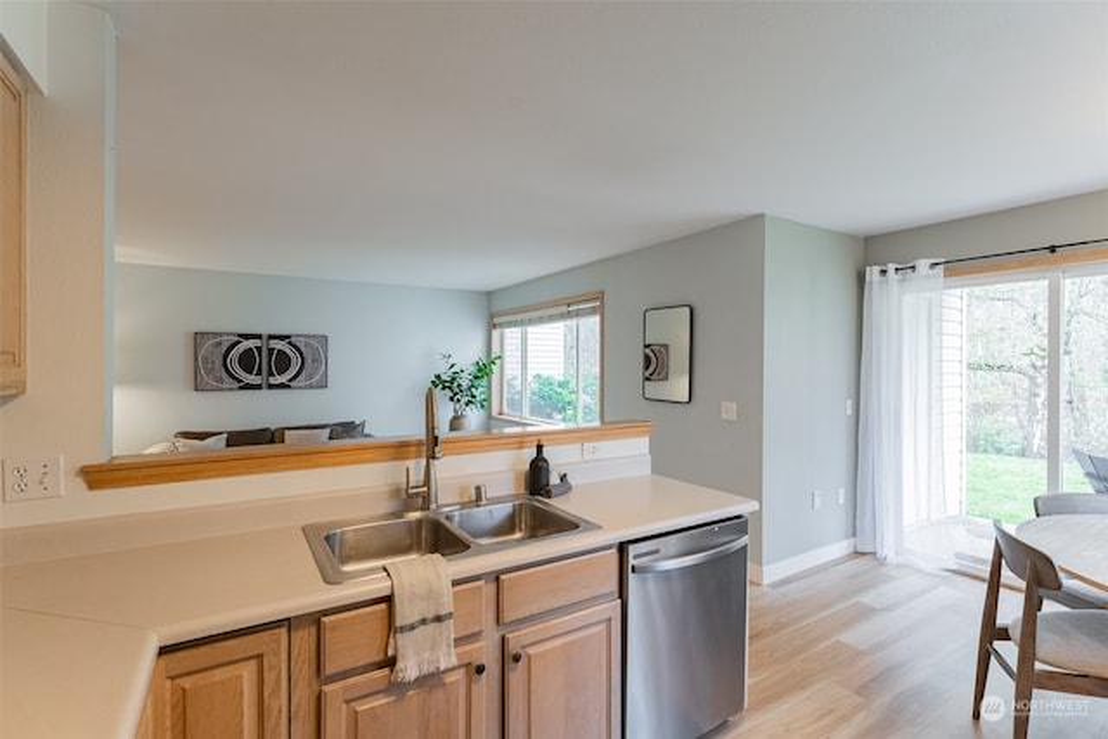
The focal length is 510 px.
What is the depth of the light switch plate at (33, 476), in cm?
134.7
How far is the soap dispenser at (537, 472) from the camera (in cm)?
203.9
